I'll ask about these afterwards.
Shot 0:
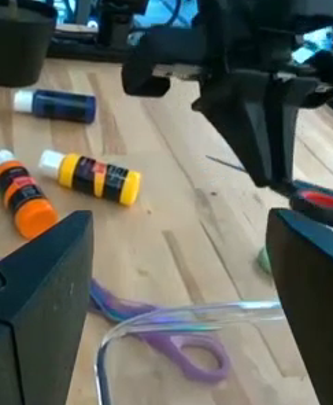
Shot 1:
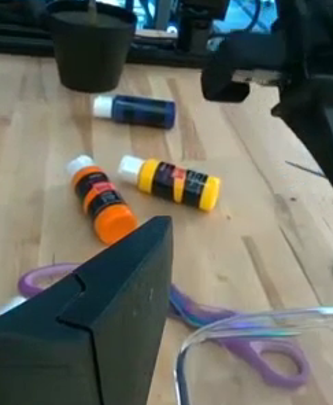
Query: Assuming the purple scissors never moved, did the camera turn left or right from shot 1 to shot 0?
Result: right
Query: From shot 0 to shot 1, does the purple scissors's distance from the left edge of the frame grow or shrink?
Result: grow
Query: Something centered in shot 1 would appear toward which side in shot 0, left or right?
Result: left
